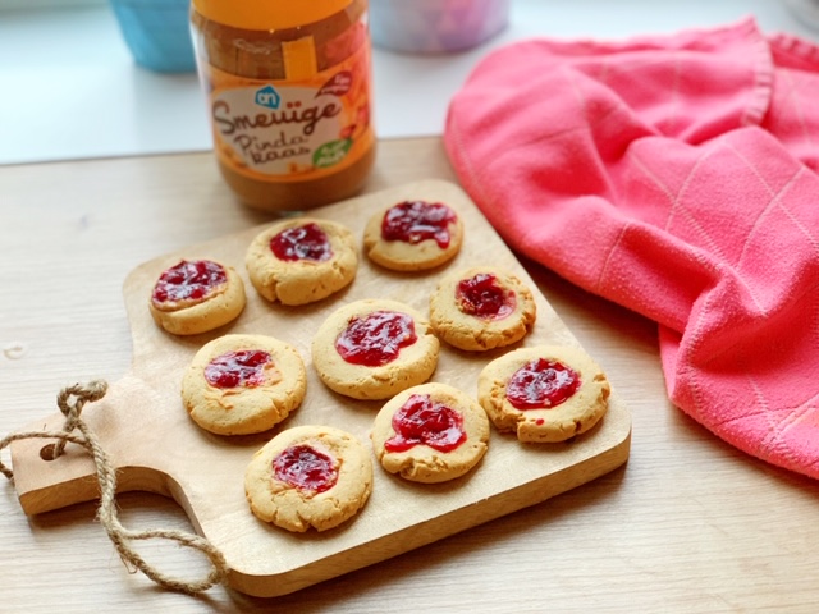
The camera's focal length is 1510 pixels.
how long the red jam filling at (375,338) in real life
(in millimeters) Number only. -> 35
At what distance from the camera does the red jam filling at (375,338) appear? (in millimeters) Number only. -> 664
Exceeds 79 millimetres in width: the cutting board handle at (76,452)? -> No.
